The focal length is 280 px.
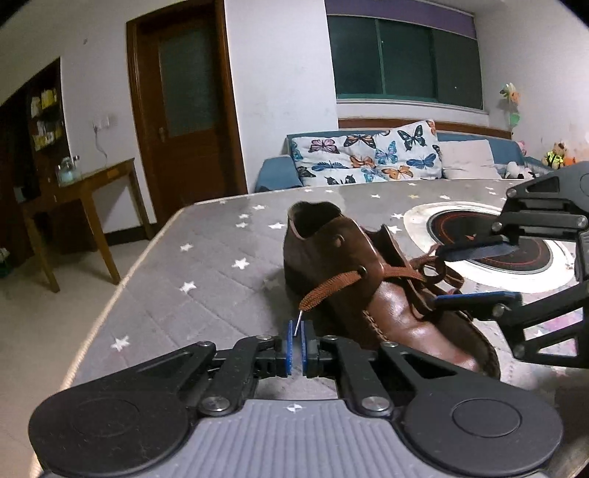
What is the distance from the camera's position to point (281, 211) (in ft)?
1.718

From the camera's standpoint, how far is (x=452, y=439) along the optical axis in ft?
0.137

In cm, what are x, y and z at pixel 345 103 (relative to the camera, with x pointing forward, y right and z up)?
(230.5, 47.8, 151.0)

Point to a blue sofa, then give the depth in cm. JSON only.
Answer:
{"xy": [272, 173], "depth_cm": 144.8}

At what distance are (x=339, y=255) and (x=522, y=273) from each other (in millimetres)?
281

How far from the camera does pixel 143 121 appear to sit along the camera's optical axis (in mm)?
1780

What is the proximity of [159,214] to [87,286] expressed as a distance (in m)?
0.899

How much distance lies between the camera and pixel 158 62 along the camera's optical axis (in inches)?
68.40

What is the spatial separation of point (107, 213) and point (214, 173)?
110.5 cm

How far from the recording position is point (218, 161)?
223.3 centimetres

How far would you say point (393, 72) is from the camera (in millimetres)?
2277

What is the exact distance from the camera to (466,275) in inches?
11.21

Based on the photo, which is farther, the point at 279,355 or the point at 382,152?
the point at 382,152

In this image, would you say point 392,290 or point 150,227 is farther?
point 150,227

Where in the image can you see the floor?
(44,331)

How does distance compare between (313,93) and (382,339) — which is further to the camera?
(313,93)

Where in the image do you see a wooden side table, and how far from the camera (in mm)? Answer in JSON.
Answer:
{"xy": [92, 184], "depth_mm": 1358}

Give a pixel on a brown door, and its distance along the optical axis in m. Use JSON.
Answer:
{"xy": [184, 99], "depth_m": 1.953}

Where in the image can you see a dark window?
(405, 63)

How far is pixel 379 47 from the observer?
213.2 centimetres

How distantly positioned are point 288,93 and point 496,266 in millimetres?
2007

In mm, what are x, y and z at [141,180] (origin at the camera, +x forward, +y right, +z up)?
(2010, -1320, 678)

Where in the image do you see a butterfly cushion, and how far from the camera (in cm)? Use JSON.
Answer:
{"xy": [368, 154], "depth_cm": 180.4}
